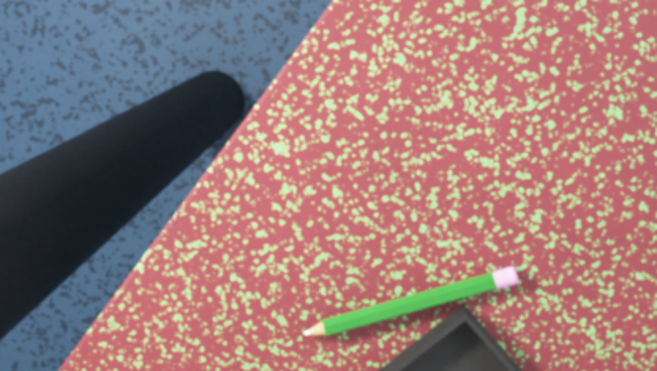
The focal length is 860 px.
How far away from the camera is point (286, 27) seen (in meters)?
1.260

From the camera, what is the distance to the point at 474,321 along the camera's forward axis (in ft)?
1.508

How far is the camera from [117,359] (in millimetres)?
491

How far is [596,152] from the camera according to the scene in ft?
1.452

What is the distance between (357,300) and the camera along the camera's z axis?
472 millimetres
